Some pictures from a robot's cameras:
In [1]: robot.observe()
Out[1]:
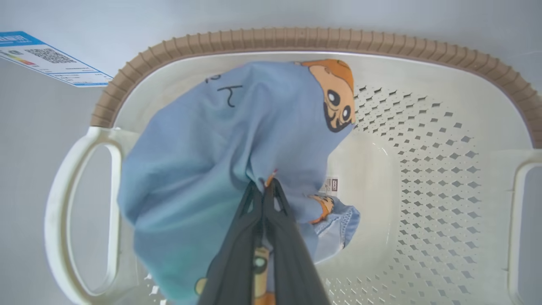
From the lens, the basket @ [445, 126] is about 0.17 metres away.
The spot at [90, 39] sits 0.14 metres from the camera.
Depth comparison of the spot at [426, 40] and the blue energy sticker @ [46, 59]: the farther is the blue energy sticker @ [46, 59].
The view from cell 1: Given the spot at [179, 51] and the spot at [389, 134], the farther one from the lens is the spot at [389, 134].
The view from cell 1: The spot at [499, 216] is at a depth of 0.14 metres.
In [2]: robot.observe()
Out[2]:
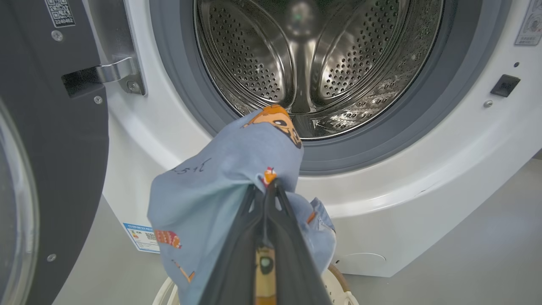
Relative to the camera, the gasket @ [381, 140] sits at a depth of 0.27 metres.
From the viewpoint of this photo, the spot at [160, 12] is 0.18 metres away.
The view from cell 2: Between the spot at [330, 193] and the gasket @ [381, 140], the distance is 0.11 metres.
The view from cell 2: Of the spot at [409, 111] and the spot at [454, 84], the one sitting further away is the spot at [409, 111].
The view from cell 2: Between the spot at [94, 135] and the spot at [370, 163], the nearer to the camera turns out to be the spot at [94, 135].
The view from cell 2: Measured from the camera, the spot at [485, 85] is 0.21 metres away.
